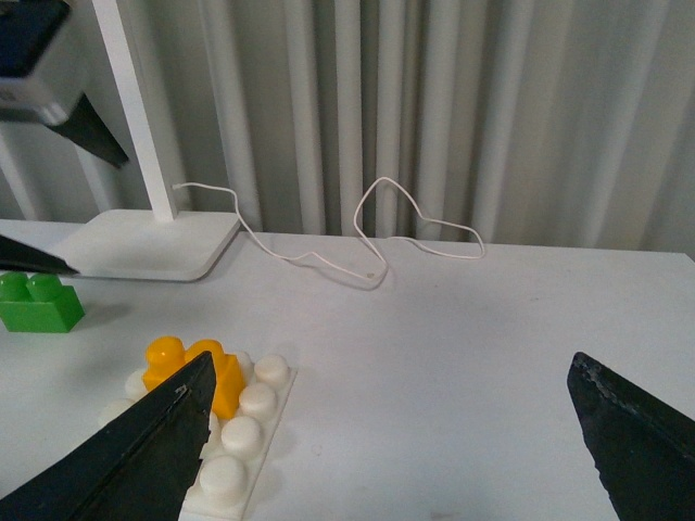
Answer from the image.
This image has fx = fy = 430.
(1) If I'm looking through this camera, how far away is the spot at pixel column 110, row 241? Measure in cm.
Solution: about 56.1 cm
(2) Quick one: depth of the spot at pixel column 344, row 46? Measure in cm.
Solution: about 48.7 cm
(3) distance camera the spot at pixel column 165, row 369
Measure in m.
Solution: about 0.297 m
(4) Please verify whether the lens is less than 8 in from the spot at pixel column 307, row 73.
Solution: no
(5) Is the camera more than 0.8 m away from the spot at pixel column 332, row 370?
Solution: no
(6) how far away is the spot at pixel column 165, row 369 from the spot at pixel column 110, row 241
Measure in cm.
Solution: about 33.8 cm
